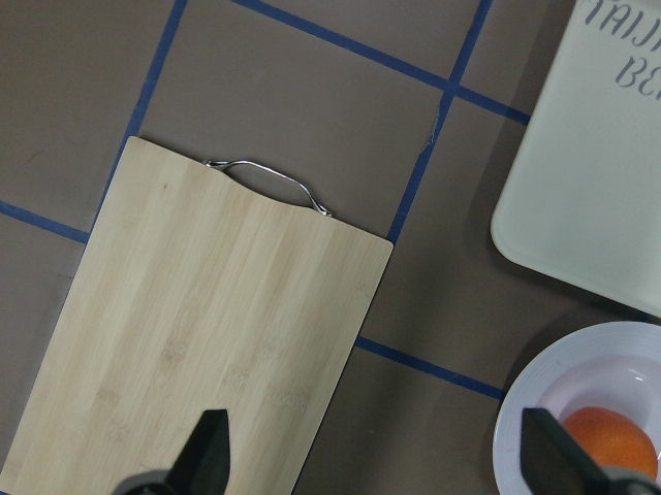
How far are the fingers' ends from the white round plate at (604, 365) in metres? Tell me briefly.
About 0.349 meters.
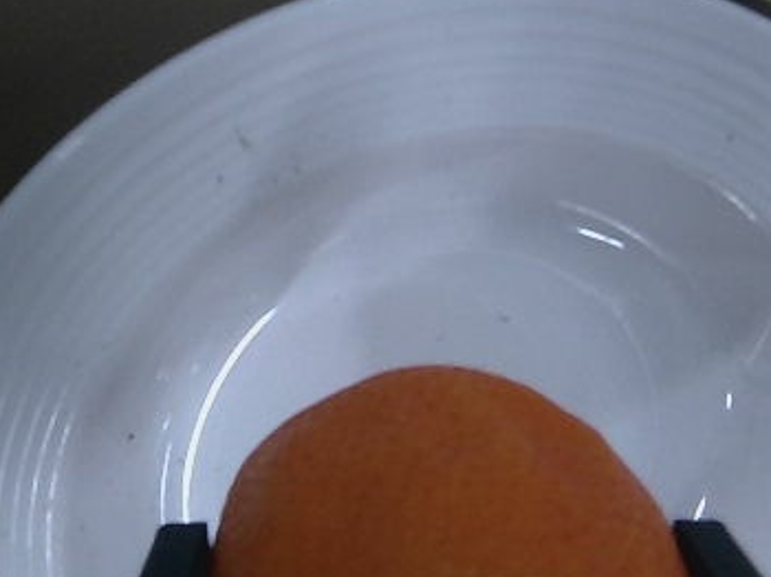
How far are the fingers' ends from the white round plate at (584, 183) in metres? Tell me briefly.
About 0.078 meters.
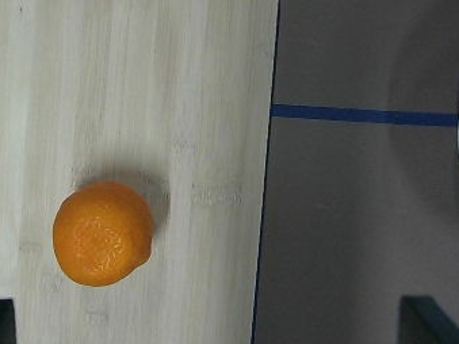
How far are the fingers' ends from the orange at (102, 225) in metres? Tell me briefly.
About 0.272 meters.
